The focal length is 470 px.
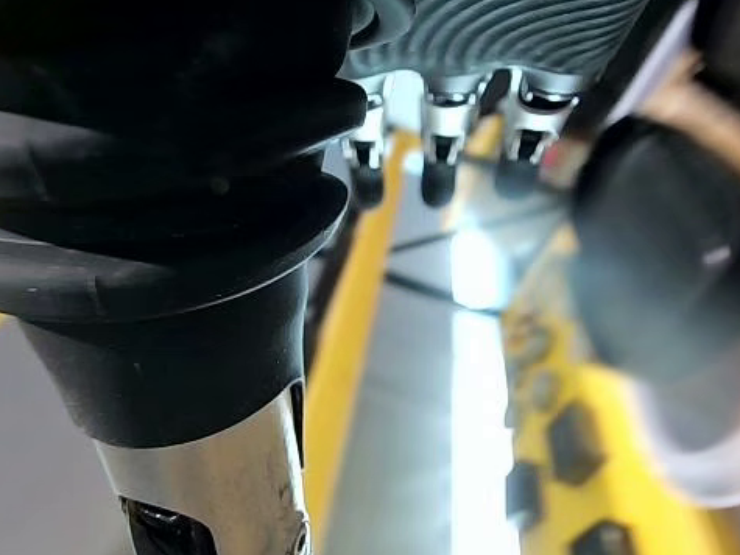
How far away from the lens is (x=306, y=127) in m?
0.063

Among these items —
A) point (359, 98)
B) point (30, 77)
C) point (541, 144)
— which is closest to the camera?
point (30, 77)

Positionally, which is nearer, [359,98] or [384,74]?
[359,98]

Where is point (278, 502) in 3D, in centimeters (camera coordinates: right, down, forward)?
(-1.9, 4.6, 9.9)

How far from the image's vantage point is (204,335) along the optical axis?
73 millimetres

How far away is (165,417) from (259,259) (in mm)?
34

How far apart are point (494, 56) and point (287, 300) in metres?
0.064

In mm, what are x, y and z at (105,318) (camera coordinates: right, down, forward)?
(-35, 5, 62)

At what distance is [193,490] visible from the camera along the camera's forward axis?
8.7 centimetres

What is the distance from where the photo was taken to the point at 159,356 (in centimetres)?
7.2

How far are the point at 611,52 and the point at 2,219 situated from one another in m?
0.111

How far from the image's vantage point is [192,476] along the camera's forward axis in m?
0.086

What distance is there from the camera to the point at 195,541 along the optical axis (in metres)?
0.092

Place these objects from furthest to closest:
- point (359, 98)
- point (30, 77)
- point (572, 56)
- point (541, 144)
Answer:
1. point (541, 144)
2. point (572, 56)
3. point (359, 98)
4. point (30, 77)

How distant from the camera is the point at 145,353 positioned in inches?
2.83

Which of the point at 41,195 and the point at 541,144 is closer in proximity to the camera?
the point at 41,195

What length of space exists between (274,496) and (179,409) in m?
0.032

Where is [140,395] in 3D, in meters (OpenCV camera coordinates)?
(-0.036, 0.019, 0.076)

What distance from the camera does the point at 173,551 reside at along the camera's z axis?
0.304ft

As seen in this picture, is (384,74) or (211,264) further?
(384,74)

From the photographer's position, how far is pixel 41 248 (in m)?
0.062
